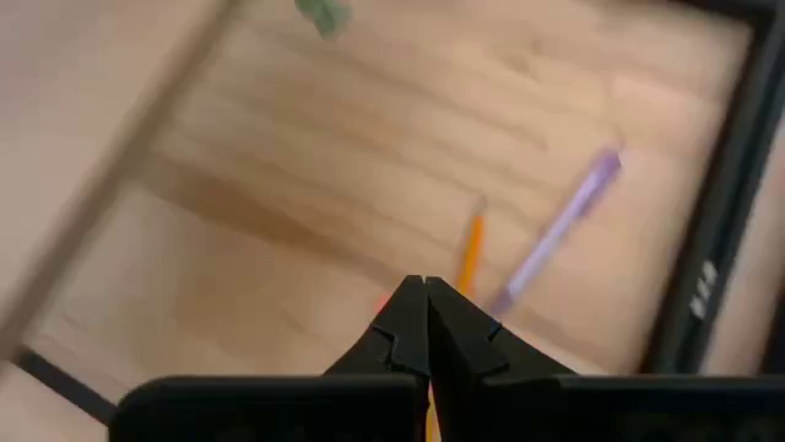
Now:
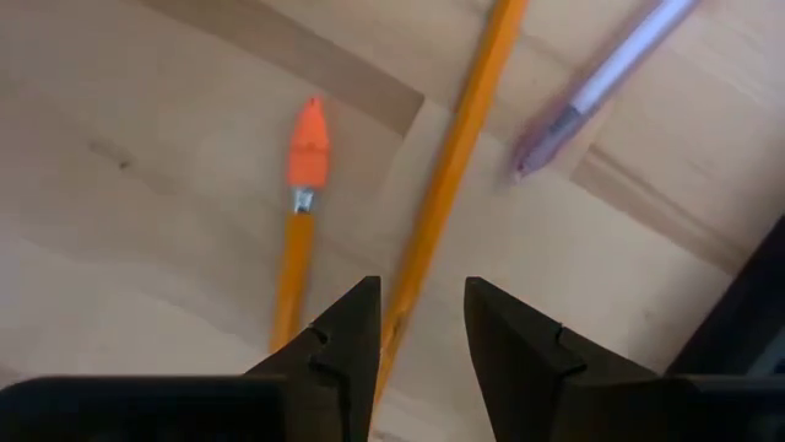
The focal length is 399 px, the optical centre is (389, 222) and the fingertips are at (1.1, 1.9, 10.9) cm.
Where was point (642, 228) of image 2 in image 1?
[559, 350]
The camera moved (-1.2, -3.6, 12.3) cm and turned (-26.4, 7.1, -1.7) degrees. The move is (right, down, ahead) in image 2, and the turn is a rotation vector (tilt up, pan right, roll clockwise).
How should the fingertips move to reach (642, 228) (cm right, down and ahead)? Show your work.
Same point in image 1: (559, 350)
Lens distortion: small
With the camera's turn undone = (559, 350) rotated by (26.4, -7.1, 1.7) degrees = (497, 164)
Parallax in x = 497 - 642 = -145 px
Pixels from centre = 497 - 389 = 108 px
Depth = (focal length * move right - pixels from centre * move ahead) / parallax = (399 * (-1.2) - 108 * 12.3) / (-145) = (-478.8 - 1328.4) / (-145) = -1807.2 / (-145) = 12.5 cm
Right of the camera = (x - centre x) * depth / focal length = (642 - 389) * 12.5 / 399 = 7.9 cm
Down from the camera = (y - centre y) * depth / focal length = (228 - 222) * 12.5 / 399 = 0.2 cm
From the fingertips = (right, down, depth) - fingertips = (7.9, 0.2, 12.5) - (1.1, 1.9, 10.9) = (6.8, -1.7, 1.6) cm
Between the fingers? no
